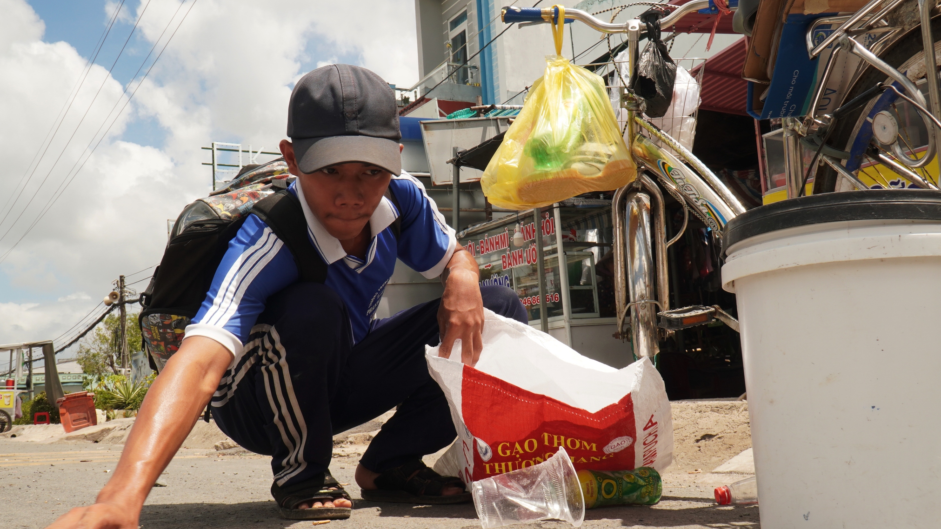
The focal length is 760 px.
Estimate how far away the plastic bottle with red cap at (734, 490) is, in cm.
208.6
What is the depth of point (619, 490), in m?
2.057
